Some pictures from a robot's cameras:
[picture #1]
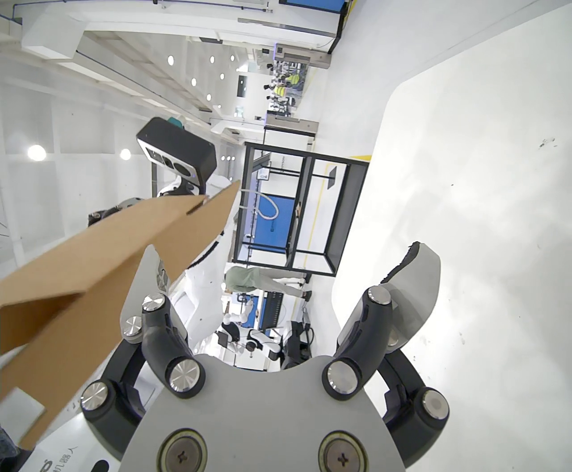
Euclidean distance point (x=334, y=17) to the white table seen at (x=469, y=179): 4.7 metres.
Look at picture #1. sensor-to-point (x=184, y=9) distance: 2.8 metres.
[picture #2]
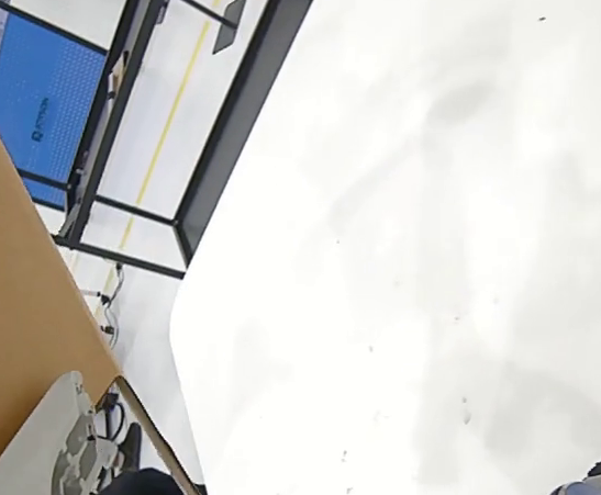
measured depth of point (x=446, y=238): 0.3 metres.
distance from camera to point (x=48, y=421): 0.1 metres.
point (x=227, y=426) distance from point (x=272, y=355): 0.1 metres.
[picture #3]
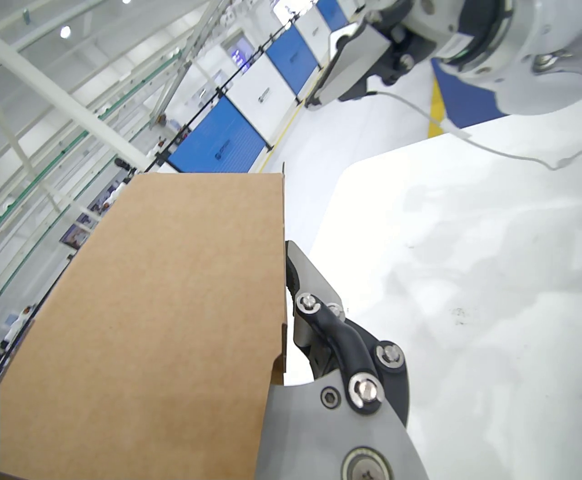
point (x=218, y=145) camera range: 3.0 metres.
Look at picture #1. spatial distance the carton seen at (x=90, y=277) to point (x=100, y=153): 4.5 metres.
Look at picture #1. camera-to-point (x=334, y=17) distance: 3.3 metres.
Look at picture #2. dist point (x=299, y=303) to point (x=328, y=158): 0.1 metres.
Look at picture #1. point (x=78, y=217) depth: 3.3 metres.
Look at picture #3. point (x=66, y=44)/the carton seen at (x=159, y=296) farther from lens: Point (x=66, y=44).
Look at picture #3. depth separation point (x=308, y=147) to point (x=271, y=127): 1.1 metres.
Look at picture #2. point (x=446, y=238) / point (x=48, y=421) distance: 0.2 metres.
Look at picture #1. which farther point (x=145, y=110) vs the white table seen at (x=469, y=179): Point (x=145, y=110).
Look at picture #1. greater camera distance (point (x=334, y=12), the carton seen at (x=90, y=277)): Point (x=334, y=12).
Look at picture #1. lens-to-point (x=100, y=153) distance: 3.5 metres.
